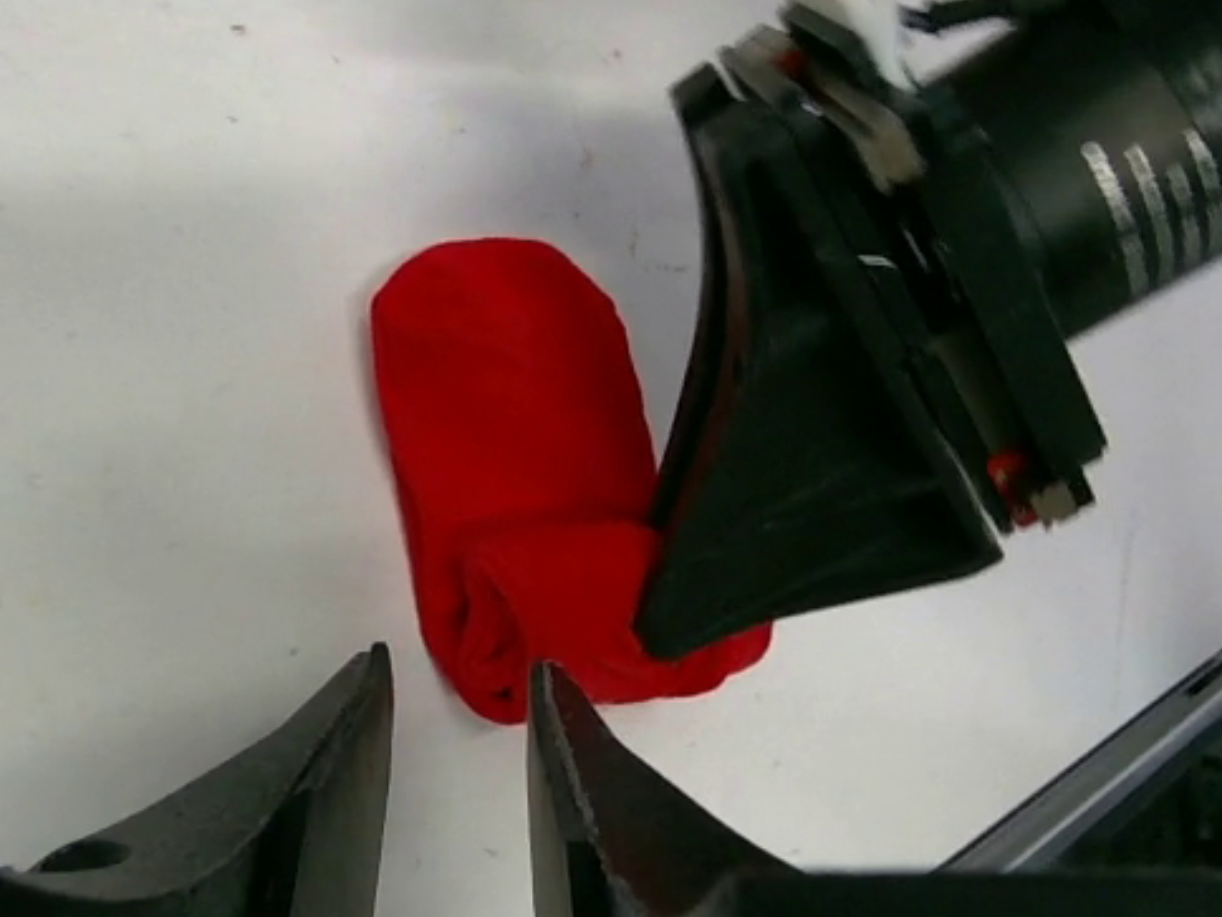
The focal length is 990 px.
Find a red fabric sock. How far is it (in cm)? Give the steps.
Position in the image: (511, 397)
Opposite edges: (416, 259), (629, 700)
Apparent size = sqrt((629 - 416)^2 + (700 - 259)^2) = 490 px
True size ≈ 11.6 cm
Distance = focal length * true size / apparent size = 990 * 11.6 / 490 = 23.4 cm
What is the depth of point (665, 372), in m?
0.29
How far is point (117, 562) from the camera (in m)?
0.20
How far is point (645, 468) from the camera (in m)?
0.26
